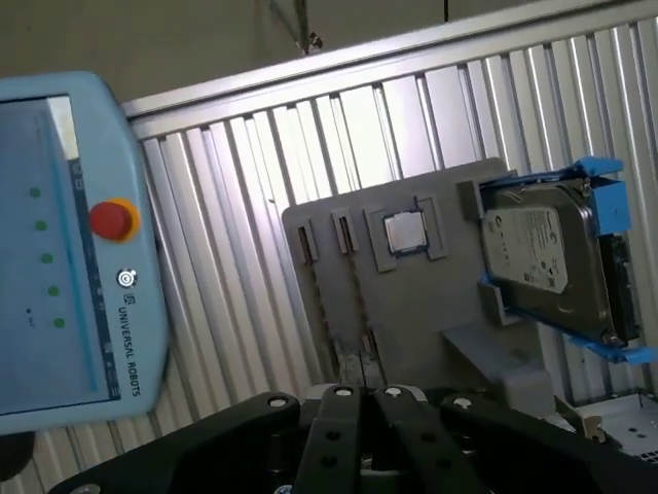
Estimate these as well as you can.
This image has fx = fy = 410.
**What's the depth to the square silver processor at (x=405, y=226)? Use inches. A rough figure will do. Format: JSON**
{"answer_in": 14}

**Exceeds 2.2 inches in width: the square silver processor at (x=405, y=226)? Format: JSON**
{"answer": false}

